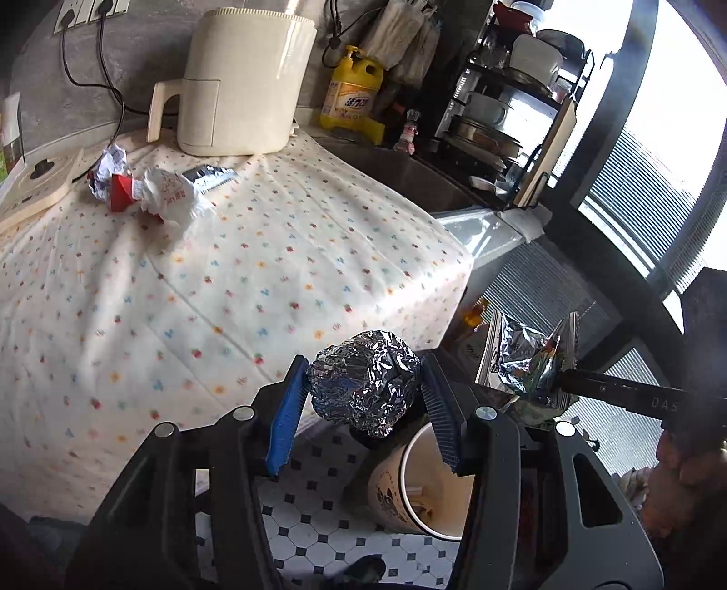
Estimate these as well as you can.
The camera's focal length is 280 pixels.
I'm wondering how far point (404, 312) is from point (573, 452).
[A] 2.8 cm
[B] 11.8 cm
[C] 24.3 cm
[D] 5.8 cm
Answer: C
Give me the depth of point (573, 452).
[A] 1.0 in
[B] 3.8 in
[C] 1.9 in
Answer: C
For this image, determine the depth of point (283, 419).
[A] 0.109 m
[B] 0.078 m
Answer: B
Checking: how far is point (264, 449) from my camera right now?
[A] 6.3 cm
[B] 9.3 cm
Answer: A
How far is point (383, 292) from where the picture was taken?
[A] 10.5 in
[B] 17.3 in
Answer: A
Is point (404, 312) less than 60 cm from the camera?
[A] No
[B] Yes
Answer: B
